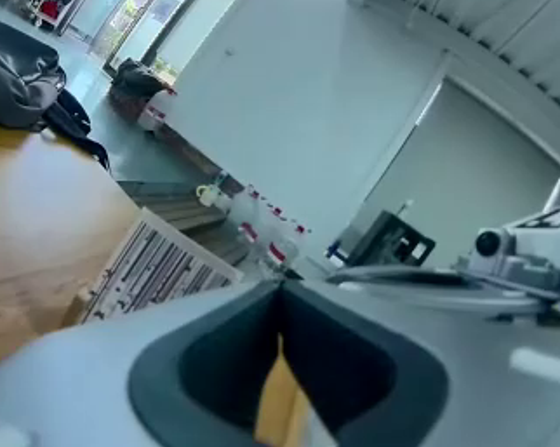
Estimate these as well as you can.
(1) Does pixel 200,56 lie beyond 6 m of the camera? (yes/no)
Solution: No
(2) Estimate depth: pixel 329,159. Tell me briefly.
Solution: I'd say 2.32 m.
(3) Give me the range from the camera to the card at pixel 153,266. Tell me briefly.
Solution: I'd say 0.19 m.
